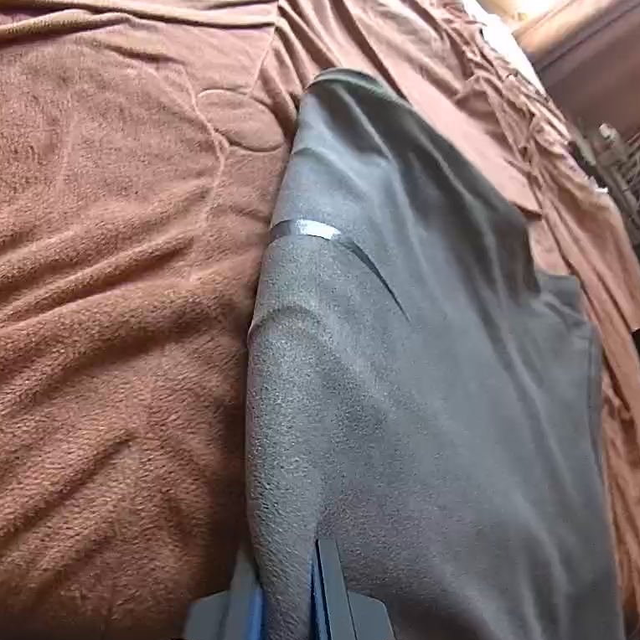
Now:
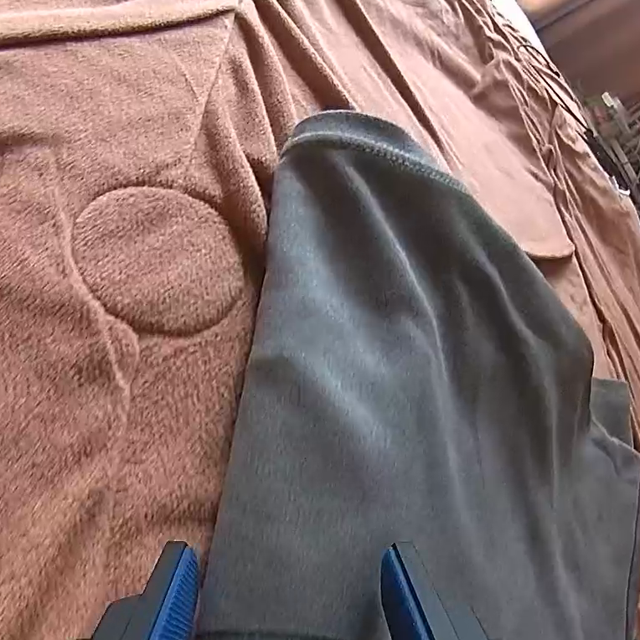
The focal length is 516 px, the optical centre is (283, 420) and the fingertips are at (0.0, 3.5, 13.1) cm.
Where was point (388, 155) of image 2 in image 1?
[367, 88]
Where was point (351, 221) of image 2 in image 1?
[345, 118]
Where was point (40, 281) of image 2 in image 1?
[182, 109]
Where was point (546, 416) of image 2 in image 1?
[487, 250]
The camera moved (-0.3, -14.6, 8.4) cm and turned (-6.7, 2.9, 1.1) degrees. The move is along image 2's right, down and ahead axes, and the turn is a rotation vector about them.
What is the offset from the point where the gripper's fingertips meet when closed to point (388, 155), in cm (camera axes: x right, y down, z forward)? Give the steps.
In image 1: (367, 88)
Lens distortion: too large to triangulate
Depth by eye ≈ 17.1 cm
Right of the camera ≈ 3.9 cm
Down from the camera ≈ -9.9 cm
From the fingertips = (right, down, depth) - fingertips = (3.9, -9.9, 17.1) - (0.0, 3.5, 13.1) = (3.9, -13.4, 4.0) cm
Would closing now pinch that exact spot? no
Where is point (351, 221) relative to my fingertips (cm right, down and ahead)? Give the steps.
In image 1: (345, 118)
Lens distortion: too large to triangulate
Depth by eye ≈ 16.6 cm
Right of the camera ≈ 2.3 cm
Down from the camera ≈ -6.8 cm
From the fingertips = (right, down, depth) - fingertips = (2.3, -6.8, 16.6) - (0.0, 3.5, 13.1) = (2.3, -10.3, 3.5) cm
Would closing now pinch that exact spot? no
